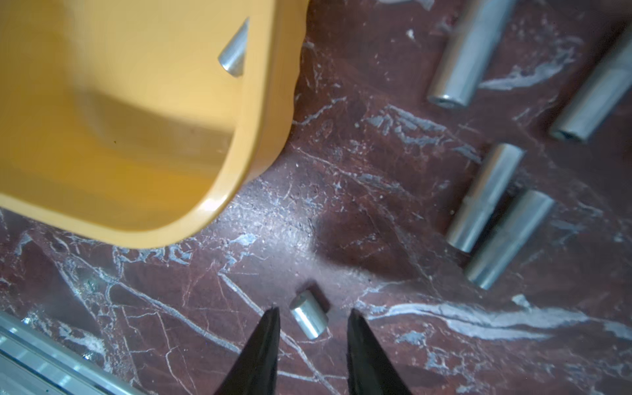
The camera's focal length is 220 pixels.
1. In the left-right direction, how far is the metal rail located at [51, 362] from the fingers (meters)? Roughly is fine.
left 0.25 m
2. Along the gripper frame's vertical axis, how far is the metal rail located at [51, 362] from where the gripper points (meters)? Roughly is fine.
down 0.14 m
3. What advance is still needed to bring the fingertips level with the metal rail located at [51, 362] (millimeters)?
approx. 59 mm
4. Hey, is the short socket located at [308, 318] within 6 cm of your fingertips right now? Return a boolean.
true
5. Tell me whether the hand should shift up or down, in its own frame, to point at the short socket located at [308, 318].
down
